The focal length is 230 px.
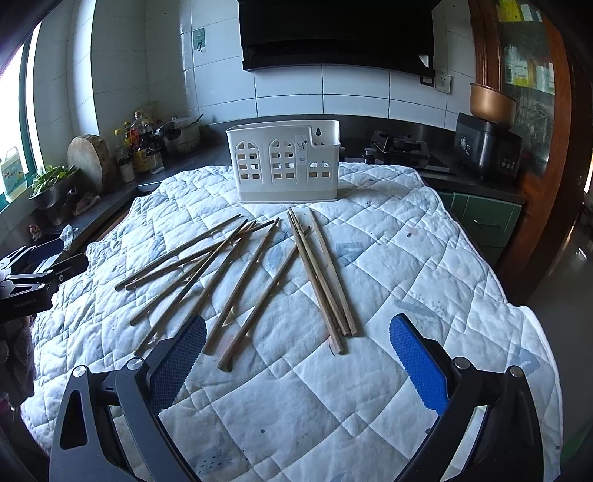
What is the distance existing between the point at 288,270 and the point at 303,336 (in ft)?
0.30

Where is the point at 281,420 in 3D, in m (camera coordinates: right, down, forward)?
(-0.011, 0.128, 0.140)

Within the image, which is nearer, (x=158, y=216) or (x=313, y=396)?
(x=313, y=396)

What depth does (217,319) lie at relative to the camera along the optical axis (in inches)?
8.66

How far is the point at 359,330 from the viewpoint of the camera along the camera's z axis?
204mm

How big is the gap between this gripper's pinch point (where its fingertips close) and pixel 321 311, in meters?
0.10

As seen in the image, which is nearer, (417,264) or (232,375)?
(232,375)

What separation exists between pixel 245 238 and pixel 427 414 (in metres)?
0.31

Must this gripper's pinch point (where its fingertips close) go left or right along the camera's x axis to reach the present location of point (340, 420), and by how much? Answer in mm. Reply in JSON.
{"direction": "right", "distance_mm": 33}

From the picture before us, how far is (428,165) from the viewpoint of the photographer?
67.6 centimetres

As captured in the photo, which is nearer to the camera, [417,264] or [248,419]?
[248,419]

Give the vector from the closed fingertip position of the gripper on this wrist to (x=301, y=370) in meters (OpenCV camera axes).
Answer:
(0.004, 0.063, 0.046)

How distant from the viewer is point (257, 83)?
34.66 inches

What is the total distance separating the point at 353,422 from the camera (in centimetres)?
13.5

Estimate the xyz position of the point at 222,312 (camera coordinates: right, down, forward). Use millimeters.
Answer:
(-75, 61, 221)

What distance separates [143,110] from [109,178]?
0.49 meters

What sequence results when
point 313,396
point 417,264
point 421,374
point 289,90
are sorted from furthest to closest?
1. point 289,90
2. point 417,264
3. point 313,396
4. point 421,374

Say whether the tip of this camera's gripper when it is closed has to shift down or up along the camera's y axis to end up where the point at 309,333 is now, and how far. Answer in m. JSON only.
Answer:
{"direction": "down", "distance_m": 0.039}

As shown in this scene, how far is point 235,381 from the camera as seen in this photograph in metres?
0.17

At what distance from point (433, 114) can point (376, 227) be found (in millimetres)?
1024

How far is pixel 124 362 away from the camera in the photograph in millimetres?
169

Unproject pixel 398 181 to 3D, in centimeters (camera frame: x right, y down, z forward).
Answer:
(24.2, -16.6, 47.9)

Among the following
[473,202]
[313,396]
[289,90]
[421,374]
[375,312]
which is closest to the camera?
[421,374]

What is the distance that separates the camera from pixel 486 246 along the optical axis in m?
0.69

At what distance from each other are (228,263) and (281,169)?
188 millimetres

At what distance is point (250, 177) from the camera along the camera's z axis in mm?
389

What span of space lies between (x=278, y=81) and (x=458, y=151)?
0.88 metres
